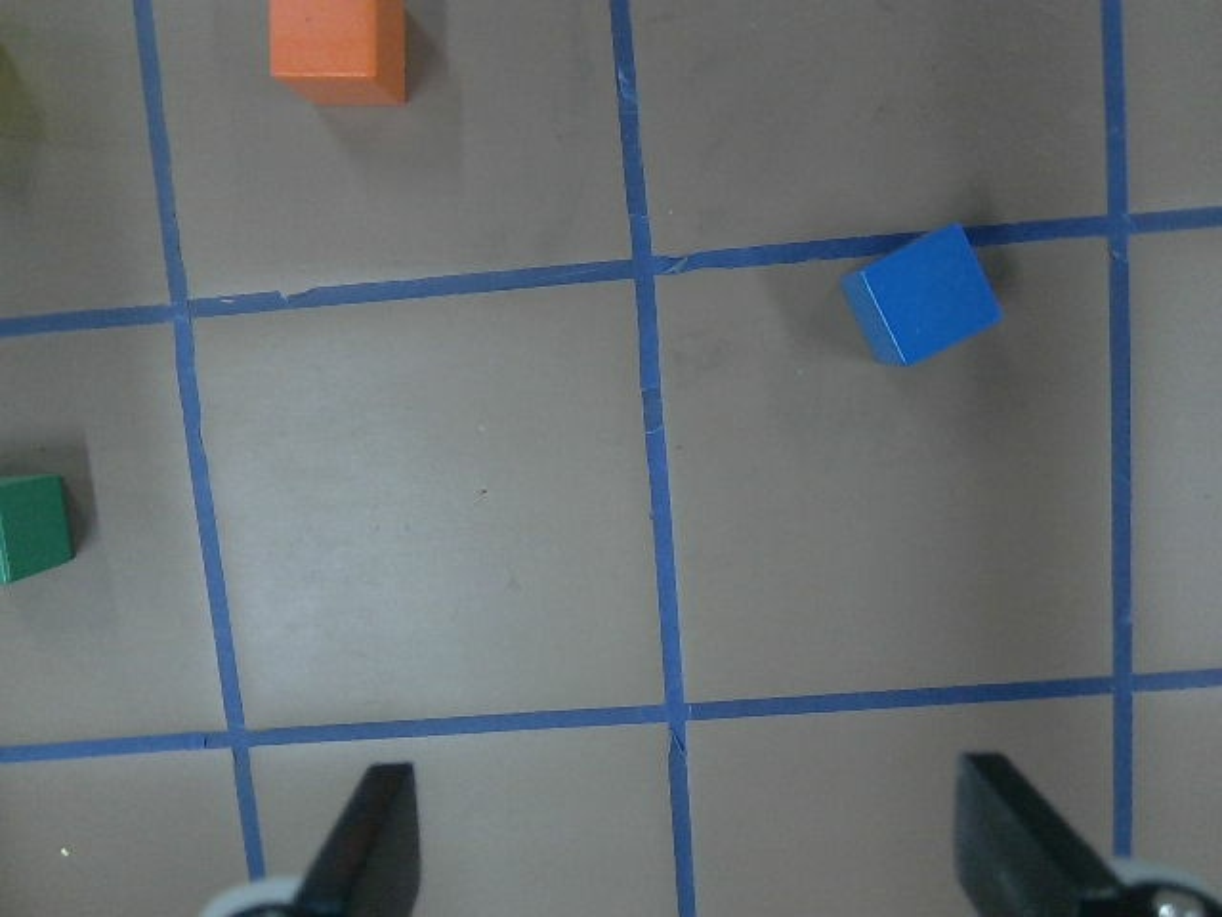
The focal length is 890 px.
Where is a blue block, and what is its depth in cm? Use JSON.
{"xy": [919, 300], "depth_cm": 39.9}
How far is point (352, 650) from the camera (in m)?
0.49
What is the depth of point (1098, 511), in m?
0.46
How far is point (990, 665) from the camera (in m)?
0.47
